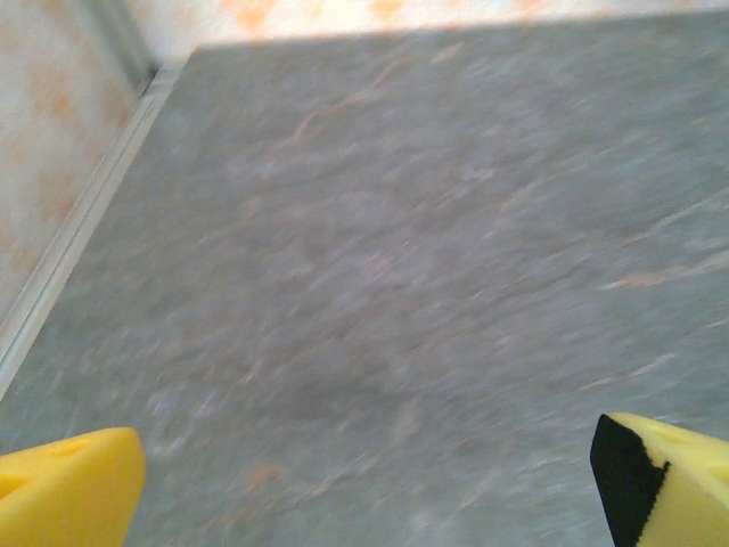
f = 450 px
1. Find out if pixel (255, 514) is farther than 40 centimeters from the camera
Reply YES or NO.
NO
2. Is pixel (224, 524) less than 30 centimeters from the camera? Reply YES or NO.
YES
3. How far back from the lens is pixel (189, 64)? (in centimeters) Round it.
48 centimeters
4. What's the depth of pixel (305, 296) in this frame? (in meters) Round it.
0.29 meters
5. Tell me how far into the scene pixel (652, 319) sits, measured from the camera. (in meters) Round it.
0.25 meters
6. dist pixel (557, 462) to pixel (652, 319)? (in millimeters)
101 millimeters
